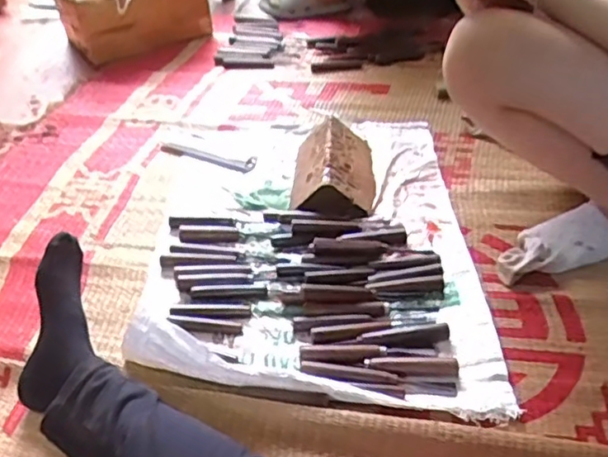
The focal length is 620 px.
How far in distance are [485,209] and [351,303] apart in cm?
29.9

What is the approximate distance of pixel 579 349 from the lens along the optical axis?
2.525 feet

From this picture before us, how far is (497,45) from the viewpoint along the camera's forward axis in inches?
27.81

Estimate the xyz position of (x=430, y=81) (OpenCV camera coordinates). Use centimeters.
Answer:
(25.3, -29.3, 125.2)

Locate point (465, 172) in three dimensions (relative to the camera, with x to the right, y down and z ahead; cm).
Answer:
(27.5, -9.5, 105.6)

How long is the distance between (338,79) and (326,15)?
0.22 metres

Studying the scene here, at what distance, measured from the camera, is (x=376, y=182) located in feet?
3.49

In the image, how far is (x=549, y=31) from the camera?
687 millimetres

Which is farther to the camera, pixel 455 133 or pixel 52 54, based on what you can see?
pixel 52 54

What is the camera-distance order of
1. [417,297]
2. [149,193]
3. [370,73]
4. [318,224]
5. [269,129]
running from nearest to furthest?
[417,297], [318,224], [149,193], [269,129], [370,73]

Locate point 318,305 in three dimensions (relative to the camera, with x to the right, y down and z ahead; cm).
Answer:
(2.0, 10.3, 82.4)

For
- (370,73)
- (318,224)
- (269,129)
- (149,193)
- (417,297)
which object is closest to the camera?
(417,297)

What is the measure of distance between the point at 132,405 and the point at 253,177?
1.647ft

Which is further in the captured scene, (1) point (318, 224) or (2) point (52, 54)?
(2) point (52, 54)

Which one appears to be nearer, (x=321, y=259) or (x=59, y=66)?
(x=321, y=259)

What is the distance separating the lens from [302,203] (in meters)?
0.97

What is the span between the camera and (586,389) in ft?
2.38

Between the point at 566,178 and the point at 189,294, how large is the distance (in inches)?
21.21

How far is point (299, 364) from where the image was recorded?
0.77 meters

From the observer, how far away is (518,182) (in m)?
1.01

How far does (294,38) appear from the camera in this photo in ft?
4.58

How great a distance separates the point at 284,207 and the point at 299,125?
0.725ft

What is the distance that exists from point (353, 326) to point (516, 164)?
0.44m
